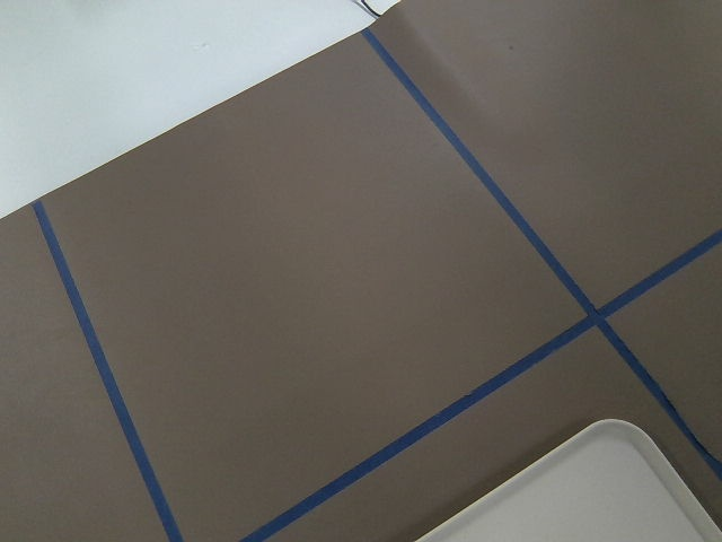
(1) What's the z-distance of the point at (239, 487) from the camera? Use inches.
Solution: 17.1 inches from the camera.
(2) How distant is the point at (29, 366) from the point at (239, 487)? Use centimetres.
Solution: Straight line: 22.9 centimetres.
